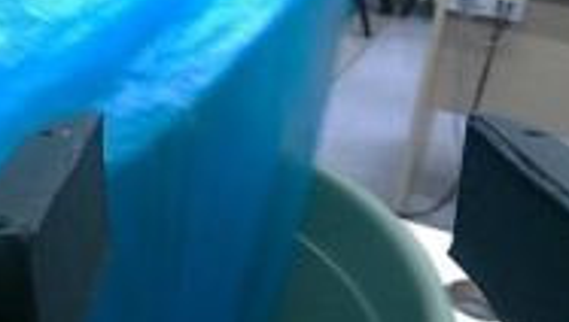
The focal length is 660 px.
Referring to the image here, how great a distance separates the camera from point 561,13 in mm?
1536

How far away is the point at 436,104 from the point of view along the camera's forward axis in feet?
5.73

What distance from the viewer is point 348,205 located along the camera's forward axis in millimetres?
246

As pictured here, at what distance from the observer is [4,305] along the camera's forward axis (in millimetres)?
72

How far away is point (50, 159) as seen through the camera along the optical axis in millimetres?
85

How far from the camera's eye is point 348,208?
0.25 m
